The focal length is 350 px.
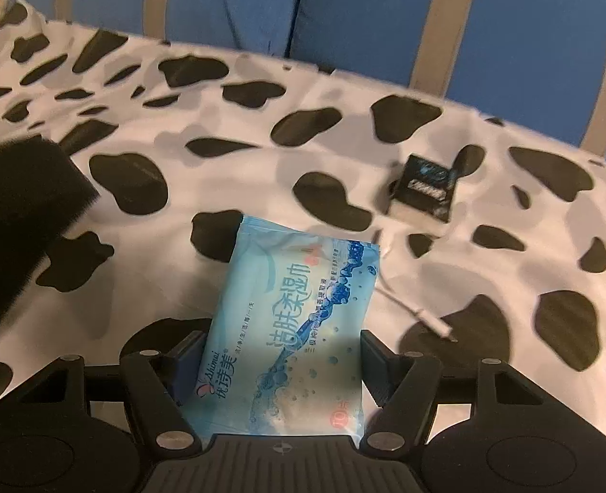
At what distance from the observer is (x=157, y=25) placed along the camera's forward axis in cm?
42.0

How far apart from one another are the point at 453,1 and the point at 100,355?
17.87 inches

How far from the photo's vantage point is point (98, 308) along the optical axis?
0.630ft

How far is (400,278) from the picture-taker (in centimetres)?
24.0

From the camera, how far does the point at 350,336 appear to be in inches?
5.11

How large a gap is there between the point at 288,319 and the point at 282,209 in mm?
154

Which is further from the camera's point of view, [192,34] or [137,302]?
[192,34]

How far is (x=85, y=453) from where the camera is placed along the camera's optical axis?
4.5 cm

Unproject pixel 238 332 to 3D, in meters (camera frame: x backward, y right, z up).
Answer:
(-0.128, -0.023, -0.031)

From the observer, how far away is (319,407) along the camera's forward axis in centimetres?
11.4

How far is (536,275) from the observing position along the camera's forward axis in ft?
0.799

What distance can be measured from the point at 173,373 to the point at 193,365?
0.019 meters

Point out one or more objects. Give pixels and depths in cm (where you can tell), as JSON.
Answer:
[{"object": "white cable", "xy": [411, 309]}, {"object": "small black box", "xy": [425, 186], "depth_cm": 28.1}]

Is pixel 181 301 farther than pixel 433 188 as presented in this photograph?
No

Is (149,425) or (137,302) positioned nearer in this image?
(149,425)

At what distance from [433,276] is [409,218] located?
0.175 ft

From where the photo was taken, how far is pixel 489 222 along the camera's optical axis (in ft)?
0.939

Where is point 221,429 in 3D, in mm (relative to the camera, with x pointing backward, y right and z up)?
(-107, -27, -61)
